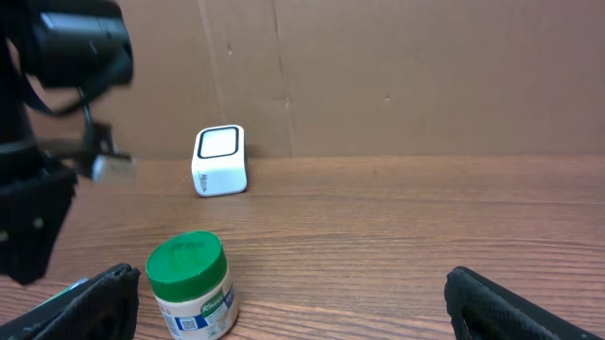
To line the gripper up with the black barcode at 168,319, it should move eleven centimetres left and fifteen centimetres down.
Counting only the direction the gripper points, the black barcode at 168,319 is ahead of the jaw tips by eleven centimetres.
